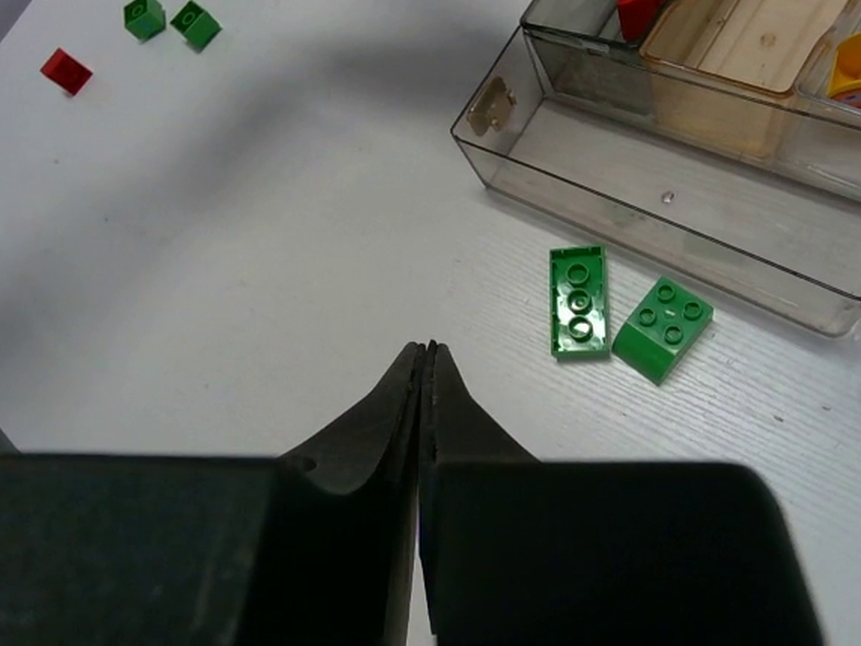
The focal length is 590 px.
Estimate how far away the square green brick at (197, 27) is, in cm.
56.2
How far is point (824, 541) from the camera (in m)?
0.268
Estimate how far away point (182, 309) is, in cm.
45.7
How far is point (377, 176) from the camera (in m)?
0.432
